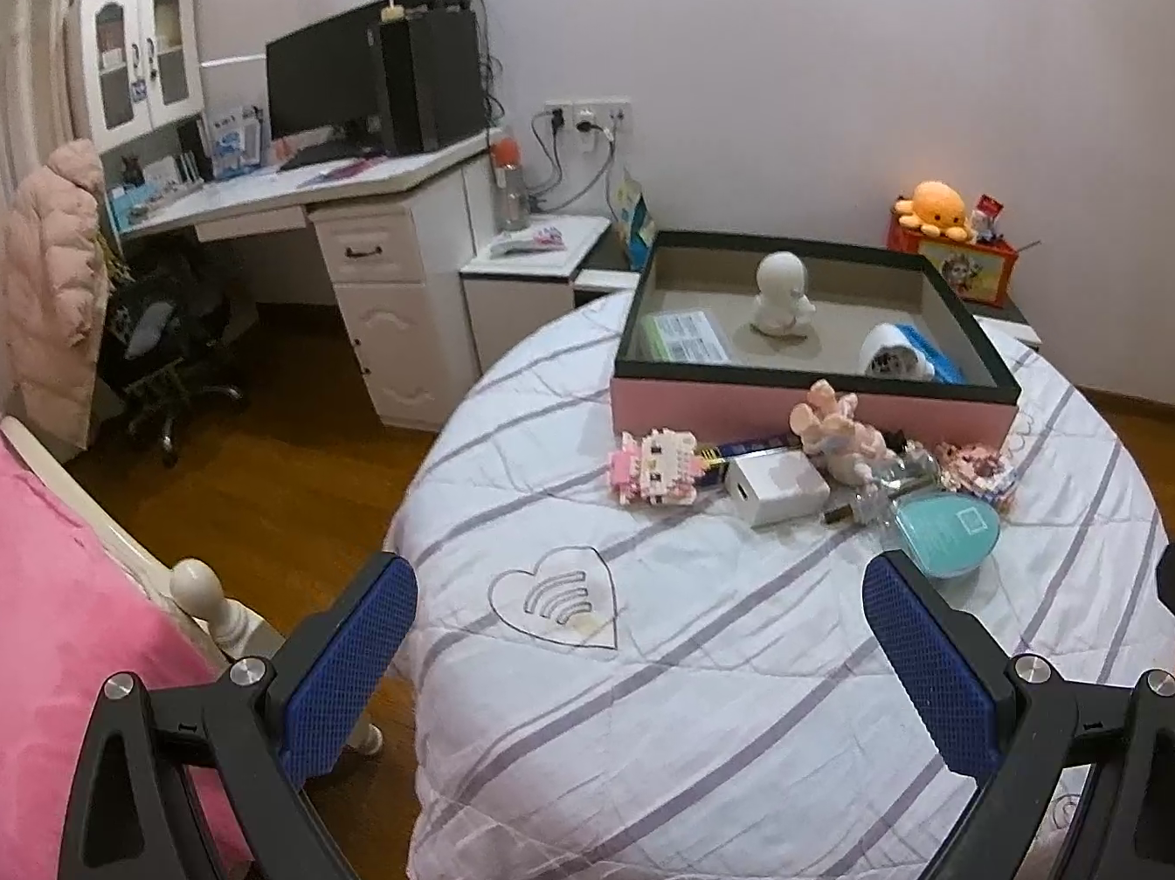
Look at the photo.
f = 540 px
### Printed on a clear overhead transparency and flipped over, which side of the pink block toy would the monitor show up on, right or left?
Right

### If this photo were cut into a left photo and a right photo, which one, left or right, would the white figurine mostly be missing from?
Left

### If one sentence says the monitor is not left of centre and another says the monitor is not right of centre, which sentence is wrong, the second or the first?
The first

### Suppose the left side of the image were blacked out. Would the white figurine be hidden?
No

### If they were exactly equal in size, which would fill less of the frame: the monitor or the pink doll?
The monitor

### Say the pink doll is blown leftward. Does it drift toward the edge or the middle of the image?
The middle

